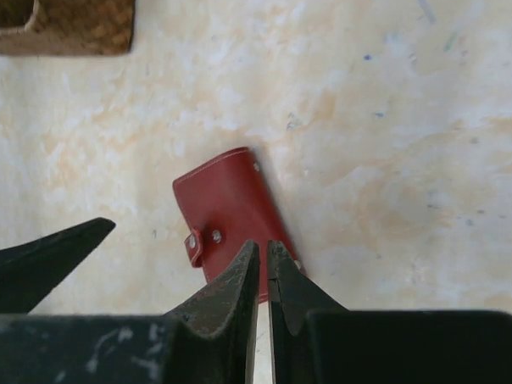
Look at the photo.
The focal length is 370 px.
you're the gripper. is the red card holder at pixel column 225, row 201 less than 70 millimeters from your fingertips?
No.
